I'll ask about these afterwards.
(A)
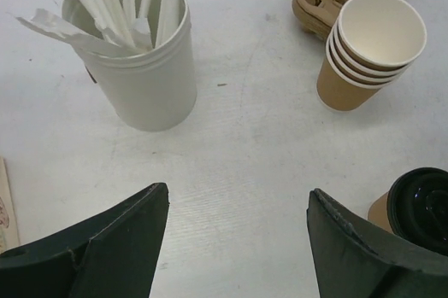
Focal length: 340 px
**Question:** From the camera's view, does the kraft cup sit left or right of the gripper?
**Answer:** right

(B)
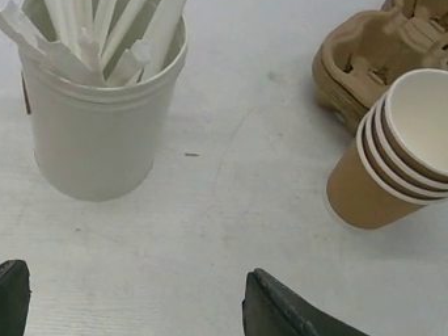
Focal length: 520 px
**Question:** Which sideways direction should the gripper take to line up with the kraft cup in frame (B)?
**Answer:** right

